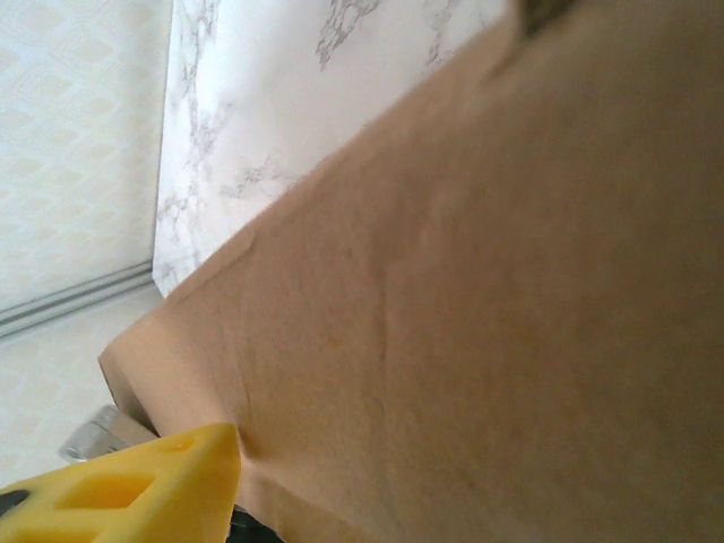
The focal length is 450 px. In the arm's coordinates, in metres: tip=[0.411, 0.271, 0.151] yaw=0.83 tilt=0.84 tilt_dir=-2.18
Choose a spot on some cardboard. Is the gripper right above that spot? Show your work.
Cardboard: at (458, 342)
Where the gripper would land: (626, 250)
Gap right in the image: about 0.021 m, ignoring height (the point only appears left of the landing spot because of the viewpoint)
Gap up in the image: about 0.041 m, ignoring height (the point only appears below the landing spot because of the viewpoint)
Image right, in the arm's axes = (cos(yaw), sin(yaw)) = (cos(0.83), sin(0.83)) = (0.675, 0.738)
Image up, in the arm's axes = (-sin(yaw), cos(yaw)) = (-0.738, 0.675)
Move = gap right * image right + gap up * image up = 0.021 * (0.675, 0.738) + 0.041 * (-0.738, 0.675) = (-0.016, 0.043) m
Target = tip + move = (0.411, 0.271) + (-0.016, 0.043) = (0.395, 0.314) m
Length of the move = sqrt((-0.016)^2 + 0.043^2) = 0.046 m
Lined up (within 0.02 m)? 0.046 >= 0.02, so no
